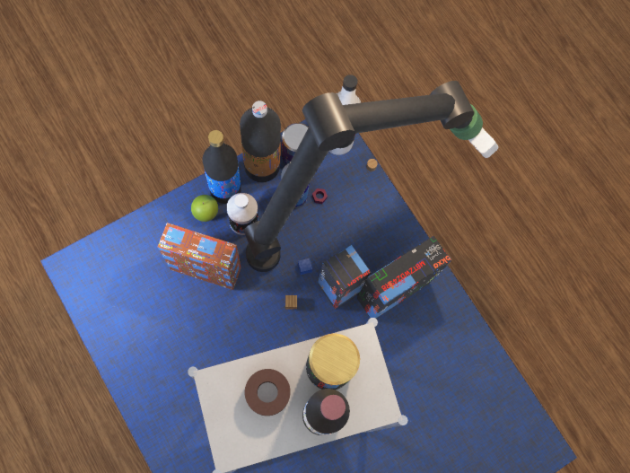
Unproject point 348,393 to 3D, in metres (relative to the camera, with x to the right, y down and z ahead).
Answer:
(0.053, 0.247, 1.118)

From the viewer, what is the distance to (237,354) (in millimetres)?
1619

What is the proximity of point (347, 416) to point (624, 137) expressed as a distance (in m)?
2.107

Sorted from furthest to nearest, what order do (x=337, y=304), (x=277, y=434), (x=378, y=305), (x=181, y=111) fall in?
(x=181, y=111)
(x=337, y=304)
(x=378, y=305)
(x=277, y=434)

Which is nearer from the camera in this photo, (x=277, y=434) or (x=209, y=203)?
(x=277, y=434)

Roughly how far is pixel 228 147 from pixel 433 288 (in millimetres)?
586

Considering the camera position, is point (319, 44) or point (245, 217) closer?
point (245, 217)

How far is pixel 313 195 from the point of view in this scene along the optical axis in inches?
67.78

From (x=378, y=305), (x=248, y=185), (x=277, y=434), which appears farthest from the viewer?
(x=248, y=185)

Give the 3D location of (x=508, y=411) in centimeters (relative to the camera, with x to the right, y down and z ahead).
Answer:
(43.9, 39.7, 161.6)

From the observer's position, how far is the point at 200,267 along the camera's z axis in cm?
154.0

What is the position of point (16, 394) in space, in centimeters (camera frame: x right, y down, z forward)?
(-95.4, 50.5, 227.1)

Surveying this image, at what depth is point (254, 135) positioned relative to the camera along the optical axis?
1.507 m

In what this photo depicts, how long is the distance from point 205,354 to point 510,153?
1495 millimetres

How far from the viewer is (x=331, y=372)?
1016mm

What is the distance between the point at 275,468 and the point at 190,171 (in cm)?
126.6

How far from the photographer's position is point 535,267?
2.488 m

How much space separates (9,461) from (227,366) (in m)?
1.451

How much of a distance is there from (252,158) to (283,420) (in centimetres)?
69.2

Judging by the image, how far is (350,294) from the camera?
1.605 metres

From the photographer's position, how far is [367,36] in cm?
271.7

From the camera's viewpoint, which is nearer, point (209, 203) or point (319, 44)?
point (209, 203)

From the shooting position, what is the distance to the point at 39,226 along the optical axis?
243.3cm
